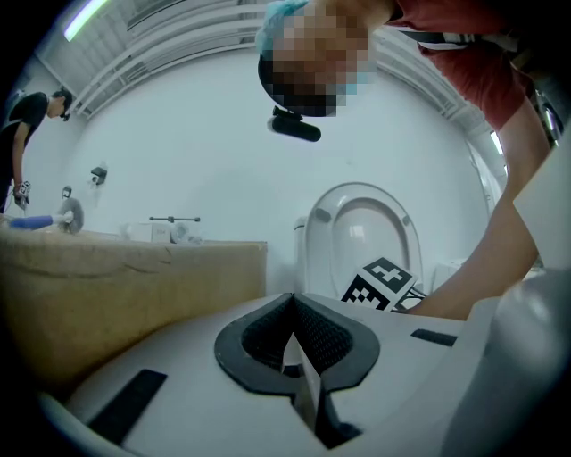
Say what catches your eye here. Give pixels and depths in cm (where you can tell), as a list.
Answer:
- person (21,133)
- toilet (361,234): 32.1 cm

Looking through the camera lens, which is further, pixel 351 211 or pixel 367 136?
pixel 367 136

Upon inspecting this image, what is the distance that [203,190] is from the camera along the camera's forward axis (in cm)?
48.8

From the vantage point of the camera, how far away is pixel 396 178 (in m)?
0.619

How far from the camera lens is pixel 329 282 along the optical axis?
0.266 meters

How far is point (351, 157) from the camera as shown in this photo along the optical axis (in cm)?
60.3

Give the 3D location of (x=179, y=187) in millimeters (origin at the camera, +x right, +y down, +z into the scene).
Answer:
(-468, -170, 476)

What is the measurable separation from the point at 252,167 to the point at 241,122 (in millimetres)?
314

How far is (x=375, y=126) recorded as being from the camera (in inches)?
26.48

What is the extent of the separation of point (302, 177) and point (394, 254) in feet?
1.456

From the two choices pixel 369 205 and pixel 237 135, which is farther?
pixel 237 135

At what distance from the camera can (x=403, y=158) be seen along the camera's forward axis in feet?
2.144

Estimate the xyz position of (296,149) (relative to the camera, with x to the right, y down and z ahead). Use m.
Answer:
(0.038, -0.363, 0.576)

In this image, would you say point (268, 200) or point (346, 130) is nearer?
point (268, 200)

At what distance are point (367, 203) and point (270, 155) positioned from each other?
1.461 feet

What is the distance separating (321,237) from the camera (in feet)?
0.938

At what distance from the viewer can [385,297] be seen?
11.0cm

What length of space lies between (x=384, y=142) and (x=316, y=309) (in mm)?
1006
